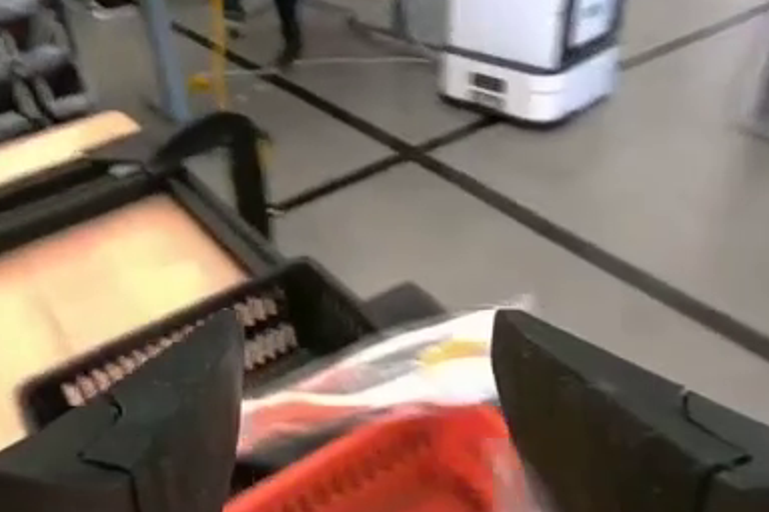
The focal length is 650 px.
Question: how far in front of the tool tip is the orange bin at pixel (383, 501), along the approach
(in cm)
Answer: That'd be 10.5cm.

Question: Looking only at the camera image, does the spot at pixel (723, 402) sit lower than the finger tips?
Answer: Yes.

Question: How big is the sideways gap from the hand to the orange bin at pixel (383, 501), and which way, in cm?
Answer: 2.1cm to the right, approximately.

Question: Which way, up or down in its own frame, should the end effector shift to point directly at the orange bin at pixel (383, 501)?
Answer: You'd move down.

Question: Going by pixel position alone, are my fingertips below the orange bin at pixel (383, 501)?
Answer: No.

